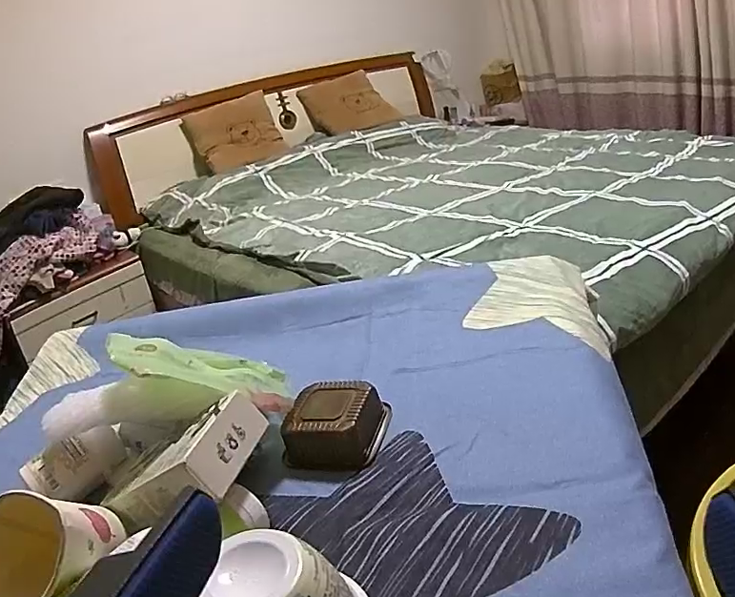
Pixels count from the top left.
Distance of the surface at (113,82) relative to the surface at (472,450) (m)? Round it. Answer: about 2.6 meters
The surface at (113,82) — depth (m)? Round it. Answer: about 2.4 meters
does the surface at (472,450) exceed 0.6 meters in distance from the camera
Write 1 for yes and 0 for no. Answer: 0
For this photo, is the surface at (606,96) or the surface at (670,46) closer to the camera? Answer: the surface at (670,46)
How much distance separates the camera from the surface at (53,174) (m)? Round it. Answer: about 2.3 meters
